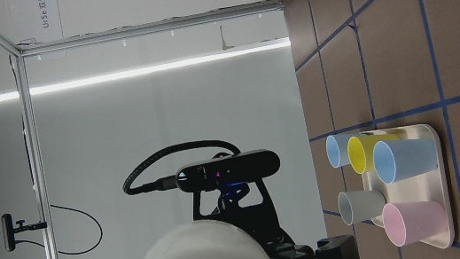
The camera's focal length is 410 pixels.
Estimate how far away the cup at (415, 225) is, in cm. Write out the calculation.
Real span ≈ 6.7 cm
Endpoints: (414, 202), (416, 241)
Apparent span = √((416 - 414)² + (241 - 202)²) = 39 px
Depth = focal length × real span / apparent span = 410 × 6.7 / 39 = 70.4 cm
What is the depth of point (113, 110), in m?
2.344
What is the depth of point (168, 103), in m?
2.331
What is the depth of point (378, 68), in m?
0.844
